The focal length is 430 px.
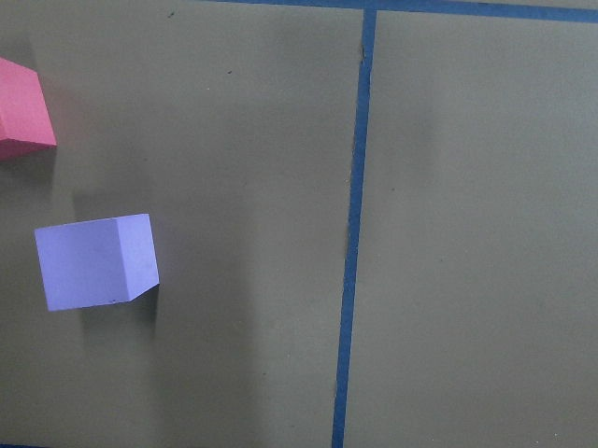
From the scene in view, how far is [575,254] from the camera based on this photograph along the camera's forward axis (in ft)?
1.17

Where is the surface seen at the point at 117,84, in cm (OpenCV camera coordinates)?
(-14.9, -11.3, 35.1)

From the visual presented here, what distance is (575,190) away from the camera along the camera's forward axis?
1.155 feet

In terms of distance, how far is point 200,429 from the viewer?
37.5 centimetres

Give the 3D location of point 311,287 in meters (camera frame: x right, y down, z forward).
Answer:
(0.010, 0.055, 0.362)

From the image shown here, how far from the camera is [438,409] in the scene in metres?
0.37

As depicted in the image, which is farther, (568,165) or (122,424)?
(122,424)

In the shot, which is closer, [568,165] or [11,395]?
[568,165]

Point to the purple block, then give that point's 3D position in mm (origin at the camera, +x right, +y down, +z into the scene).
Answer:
[92, 261], at (-145, 27, 302)

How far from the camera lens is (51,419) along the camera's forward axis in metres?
0.38

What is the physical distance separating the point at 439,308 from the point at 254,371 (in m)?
0.17

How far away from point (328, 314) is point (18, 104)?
28.9cm

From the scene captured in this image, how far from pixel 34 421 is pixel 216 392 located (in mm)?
164

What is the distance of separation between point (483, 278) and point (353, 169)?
142 millimetres

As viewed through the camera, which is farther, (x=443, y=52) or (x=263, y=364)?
(x=263, y=364)

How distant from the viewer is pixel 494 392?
0.37 metres

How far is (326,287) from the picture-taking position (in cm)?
36.2

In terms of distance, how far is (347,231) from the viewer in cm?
35.8
